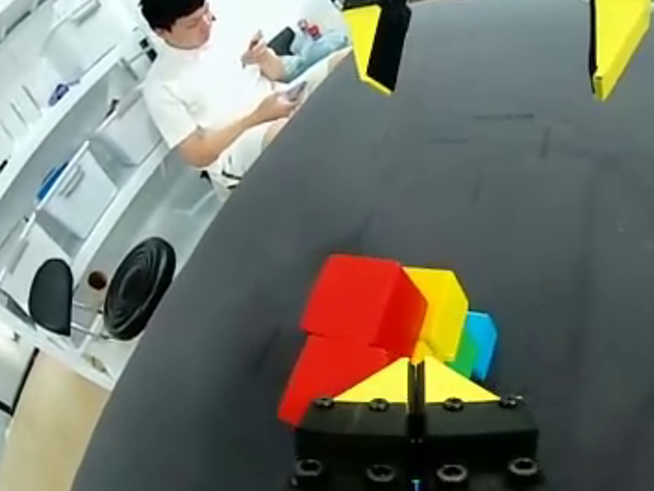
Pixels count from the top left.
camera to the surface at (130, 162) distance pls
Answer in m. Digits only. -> 1.35
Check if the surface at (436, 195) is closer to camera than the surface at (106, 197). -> Yes
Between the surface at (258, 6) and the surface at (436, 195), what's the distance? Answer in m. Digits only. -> 2.28
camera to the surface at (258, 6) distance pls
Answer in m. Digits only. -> 2.03
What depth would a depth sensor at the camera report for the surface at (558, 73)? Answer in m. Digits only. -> 0.31
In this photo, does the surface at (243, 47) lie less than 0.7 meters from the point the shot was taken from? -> No
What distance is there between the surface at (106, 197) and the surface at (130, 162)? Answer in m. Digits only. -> 0.17
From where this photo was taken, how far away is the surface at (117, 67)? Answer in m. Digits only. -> 1.59
